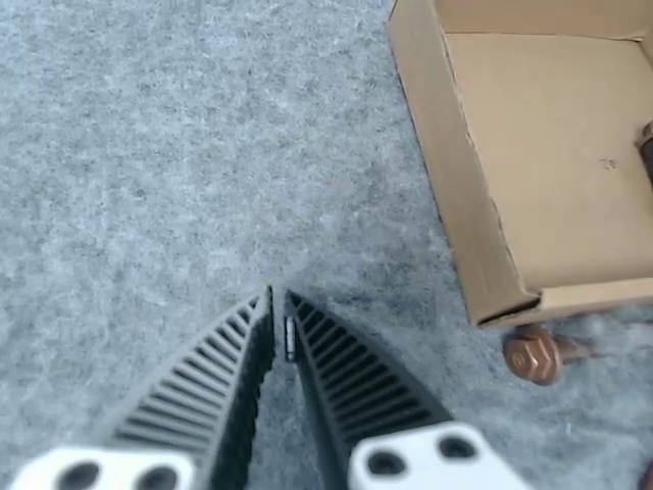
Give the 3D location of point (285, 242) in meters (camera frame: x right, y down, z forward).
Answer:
(-0.015, -0.002, 0.176)

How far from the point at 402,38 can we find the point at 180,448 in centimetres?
19.2

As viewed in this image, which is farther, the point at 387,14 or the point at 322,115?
the point at 387,14

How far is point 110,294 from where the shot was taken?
15.9cm

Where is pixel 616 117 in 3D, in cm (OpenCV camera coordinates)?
(14.4, -6.4, 22.8)

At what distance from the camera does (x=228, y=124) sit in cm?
19.7

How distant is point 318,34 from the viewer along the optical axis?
0.227 m

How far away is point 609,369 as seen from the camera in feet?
0.565

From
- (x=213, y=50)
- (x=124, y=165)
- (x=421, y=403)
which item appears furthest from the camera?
(x=213, y=50)

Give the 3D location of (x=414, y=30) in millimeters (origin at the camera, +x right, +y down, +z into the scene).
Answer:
(38, -92, 195)

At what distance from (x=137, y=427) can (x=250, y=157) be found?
129 mm

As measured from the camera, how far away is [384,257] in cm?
17.9

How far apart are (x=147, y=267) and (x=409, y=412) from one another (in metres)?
0.114

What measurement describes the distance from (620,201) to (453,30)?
0.112 meters

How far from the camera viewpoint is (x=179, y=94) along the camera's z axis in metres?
0.200

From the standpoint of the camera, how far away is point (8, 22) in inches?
8.05

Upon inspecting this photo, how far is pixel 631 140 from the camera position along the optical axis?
0.734 feet

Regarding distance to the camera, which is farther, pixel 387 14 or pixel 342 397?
pixel 387 14

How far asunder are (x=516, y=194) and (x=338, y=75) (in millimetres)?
98

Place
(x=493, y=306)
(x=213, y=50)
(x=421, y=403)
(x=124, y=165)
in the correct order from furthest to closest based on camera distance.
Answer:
(x=213, y=50) → (x=124, y=165) → (x=493, y=306) → (x=421, y=403)

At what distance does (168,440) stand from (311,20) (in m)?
0.211

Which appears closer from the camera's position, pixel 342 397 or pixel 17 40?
pixel 342 397

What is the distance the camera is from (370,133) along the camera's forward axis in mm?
205
